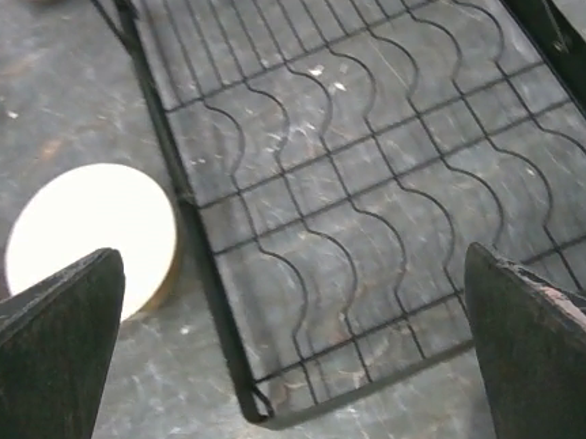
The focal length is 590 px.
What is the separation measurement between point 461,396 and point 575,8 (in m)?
0.317

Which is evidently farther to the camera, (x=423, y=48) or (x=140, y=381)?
(x=423, y=48)

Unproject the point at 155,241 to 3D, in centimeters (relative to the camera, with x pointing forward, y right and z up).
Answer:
(38.0, -8.8, -1.4)

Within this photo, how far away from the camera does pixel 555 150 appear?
418 millimetres

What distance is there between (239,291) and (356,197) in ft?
0.353

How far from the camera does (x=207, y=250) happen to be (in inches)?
15.47

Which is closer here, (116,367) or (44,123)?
(116,367)

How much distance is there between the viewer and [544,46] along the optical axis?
420 mm

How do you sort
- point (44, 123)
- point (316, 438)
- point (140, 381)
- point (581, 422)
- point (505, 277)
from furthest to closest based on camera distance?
point (44, 123)
point (140, 381)
point (316, 438)
point (505, 277)
point (581, 422)

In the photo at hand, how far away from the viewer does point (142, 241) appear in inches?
15.29

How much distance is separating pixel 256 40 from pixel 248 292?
0.218 m

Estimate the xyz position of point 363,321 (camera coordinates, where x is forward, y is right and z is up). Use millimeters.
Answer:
(397, 47, -68)

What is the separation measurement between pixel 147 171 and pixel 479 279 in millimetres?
368

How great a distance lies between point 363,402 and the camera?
37.9 centimetres

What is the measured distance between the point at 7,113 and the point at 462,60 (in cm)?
38.9

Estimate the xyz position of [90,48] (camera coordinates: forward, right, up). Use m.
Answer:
(0.522, -0.183, 0.155)

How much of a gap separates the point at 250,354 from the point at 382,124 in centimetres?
19.6

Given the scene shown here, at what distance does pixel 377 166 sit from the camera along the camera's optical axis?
0.435 m

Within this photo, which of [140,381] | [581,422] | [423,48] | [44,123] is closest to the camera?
[581,422]

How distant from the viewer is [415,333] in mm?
389

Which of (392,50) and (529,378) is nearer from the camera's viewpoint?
(529,378)

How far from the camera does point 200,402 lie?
15.56 inches

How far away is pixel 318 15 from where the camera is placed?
493 mm
